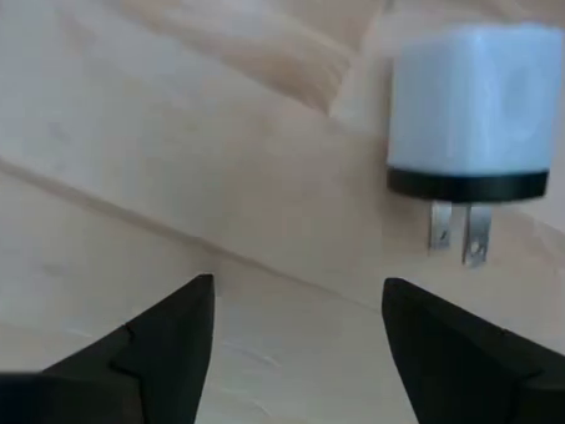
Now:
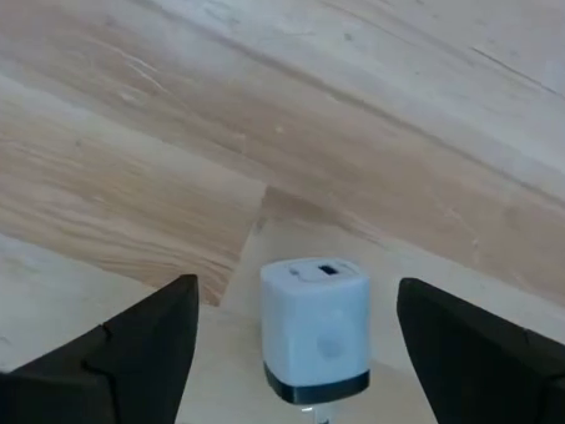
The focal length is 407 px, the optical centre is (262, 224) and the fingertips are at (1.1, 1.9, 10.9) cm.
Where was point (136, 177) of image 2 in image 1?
out of view
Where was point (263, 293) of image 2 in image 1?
[396, 82]
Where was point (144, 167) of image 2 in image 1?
out of view
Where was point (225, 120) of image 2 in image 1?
out of view
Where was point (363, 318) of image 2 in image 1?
[557, 89]
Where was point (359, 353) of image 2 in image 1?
[548, 138]
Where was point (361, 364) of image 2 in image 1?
[544, 157]
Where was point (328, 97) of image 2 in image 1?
out of view
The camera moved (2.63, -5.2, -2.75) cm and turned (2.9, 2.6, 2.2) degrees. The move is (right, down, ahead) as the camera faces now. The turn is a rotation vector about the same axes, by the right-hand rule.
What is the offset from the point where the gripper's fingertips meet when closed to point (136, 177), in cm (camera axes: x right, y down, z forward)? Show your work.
In image 1: out of view, so can't triangulate
Depth ≈ 12.4 cm
Right of the camera = (x − centre x) × depth / focal length = (136 − 262) × 12.4 / 407 = -3.8 cm
Down from the camera = (y − centre y) × depth / focal length = (177 − 224) × 12.4 / 407 = -1.4 cm
Offset = (right, down, depth) − fingertips = (-3.8, -1.4, 12.4) − (1.1, 1.9, 10.9) = (-4.9, -3.3, 1.5) cm
Between the fingers? no
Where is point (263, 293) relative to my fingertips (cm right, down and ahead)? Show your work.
In image 1: (396, 82)
Lens distortion: small
With the camera's turn undone = (396, 82) rotated by (-2.9, -2.6, -2.2) degrees = (369, 102)
Shift in y = 102 − 293 = -191 px
Pixels from centre = 102 − 224 = -122 px
Depth = (focal length × move down − pixels from centre × move ahead) / shift = (407 × (-5.2) − (-122) × (-2.75)) / (-191) = (-2116.4 − 335.5) / (-191) = -2451.9 / (-191) = 12.8 cm
Right of the camera = (x − centre x) × depth / focal length = (263 − 262) × 12.8 / 407 = 0.0 cm
Down from the camera = (y − centre y) × depth / focal length = (293 − 224) × 12.8 / 407 = 2.2 cm
Offset = (right, down, depth) − fingertips = (0.0, 2.2, 12.8) − (1.1, 1.9, 10.9) = (-1.1, 0.3, 1.9) cm
Between the fingers? no
